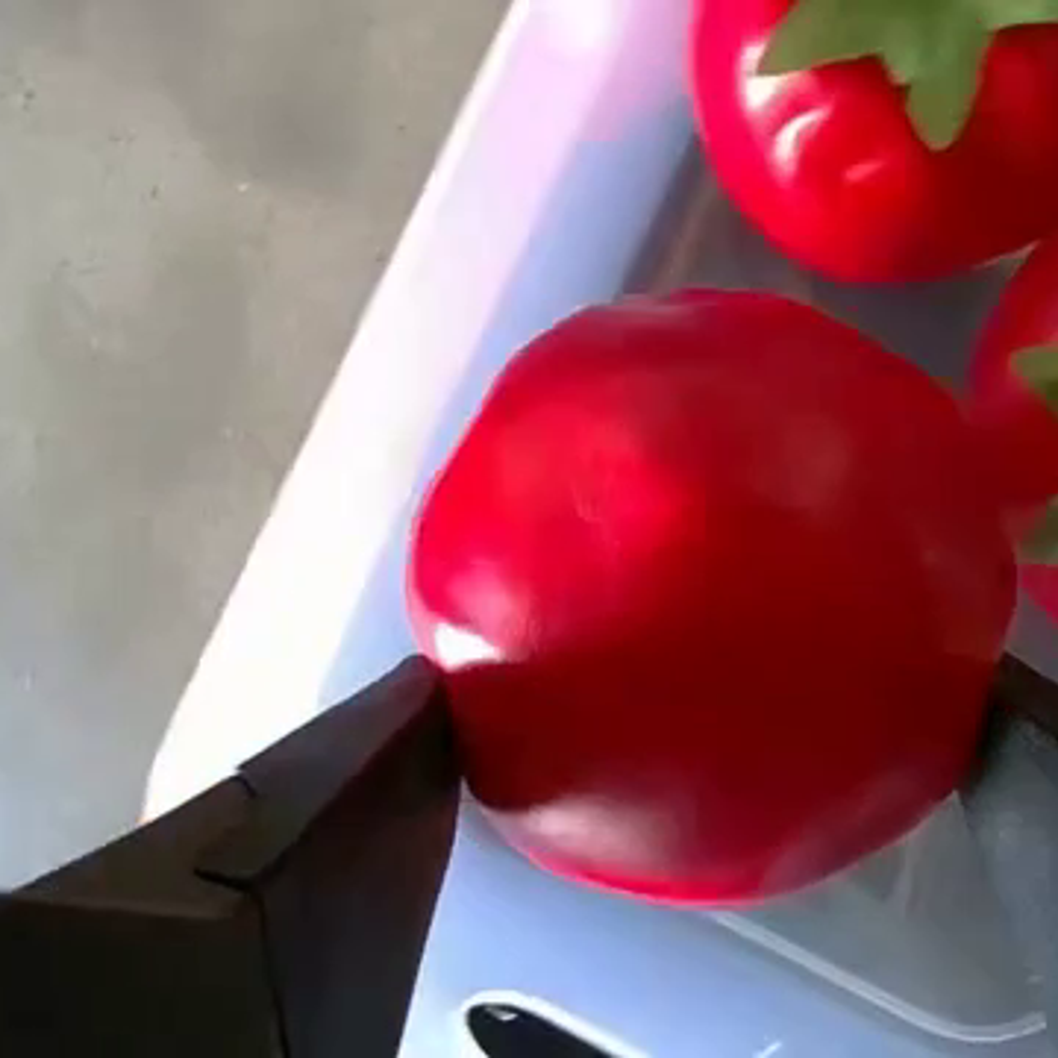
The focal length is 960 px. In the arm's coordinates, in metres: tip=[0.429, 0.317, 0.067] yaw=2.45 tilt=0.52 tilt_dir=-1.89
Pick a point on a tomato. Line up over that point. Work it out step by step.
Tomato: pixel (709, 589)
Going straight down, the gripper lands at: (717, 702)
Error right in the picture ≈ 0.003 m
Error up in the picture ≈ 0.012 m
Picture right, in the arm's axes = (cos(yaw), sin(yaw)) = (cos(2.45), sin(2.45)) = (-0.770, 0.638)
Picture up, in the arm's axes = (-sin(yaw), cos(yaw)) = (-0.638, -0.770)
Move = error right × picture right + error up × picture up = 0.003 × (-0.770, 0.638) + 0.012 × (-0.638, -0.770) = (-0.010, -0.007) m
Target = tip + move = (0.429, 0.317) + (-0.010, -0.007) = (0.419, 0.310) m
Length of the move = √((-0.010)² + (-0.007)²) = 0.012 m
Lined up before the move (within 0.02 m)? 0.012 < 0.02, so yes
